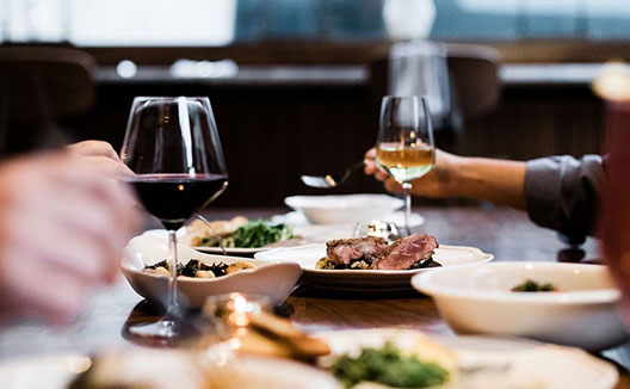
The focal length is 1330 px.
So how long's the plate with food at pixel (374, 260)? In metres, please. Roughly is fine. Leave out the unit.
0.3
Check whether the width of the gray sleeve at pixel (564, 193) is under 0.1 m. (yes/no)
No.
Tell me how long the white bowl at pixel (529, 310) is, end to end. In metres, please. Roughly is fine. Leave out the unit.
0.2
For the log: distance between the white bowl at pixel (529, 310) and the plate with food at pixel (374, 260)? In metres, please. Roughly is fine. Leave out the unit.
0.4
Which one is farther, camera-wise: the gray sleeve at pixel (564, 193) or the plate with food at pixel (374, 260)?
gray sleeve
